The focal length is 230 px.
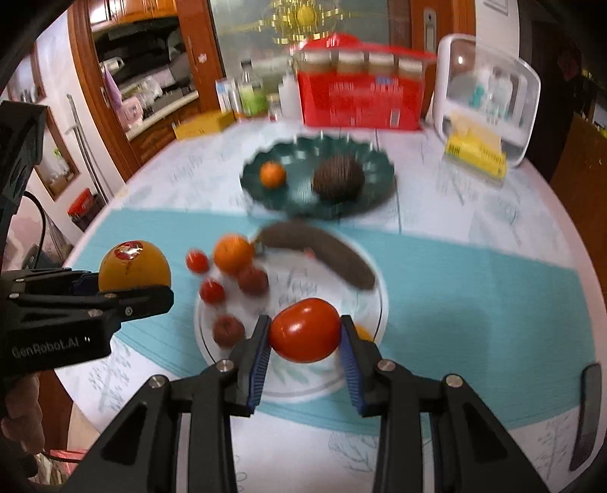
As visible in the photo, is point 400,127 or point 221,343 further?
point 400,127

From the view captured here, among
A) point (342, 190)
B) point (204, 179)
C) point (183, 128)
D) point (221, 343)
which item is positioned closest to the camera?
point (221, 343)

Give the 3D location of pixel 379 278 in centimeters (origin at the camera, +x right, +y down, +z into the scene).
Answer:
(8.0, 1.9, 23.7)

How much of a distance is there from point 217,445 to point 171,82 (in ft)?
8.711

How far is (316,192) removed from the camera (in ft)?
0.973

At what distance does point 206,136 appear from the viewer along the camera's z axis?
1.882 feet

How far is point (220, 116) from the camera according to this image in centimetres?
54.8

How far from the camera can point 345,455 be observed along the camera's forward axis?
0.451ft

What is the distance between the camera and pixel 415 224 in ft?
0.915

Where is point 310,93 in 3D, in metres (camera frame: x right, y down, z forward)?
(0.013, -0.369, 0.413)

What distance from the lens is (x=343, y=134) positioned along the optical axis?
468 millimetres

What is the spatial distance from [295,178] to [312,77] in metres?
0.254

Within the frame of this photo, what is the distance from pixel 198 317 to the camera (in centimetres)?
22.8

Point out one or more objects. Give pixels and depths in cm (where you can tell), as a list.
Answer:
- yellow fruit [362,334]
- red tomato [305,330]: 10.6 cm

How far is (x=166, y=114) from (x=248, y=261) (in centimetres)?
166.8

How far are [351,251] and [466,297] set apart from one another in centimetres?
14.2

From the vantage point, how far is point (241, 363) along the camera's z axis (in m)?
0.081

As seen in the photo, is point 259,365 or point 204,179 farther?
point 204,179
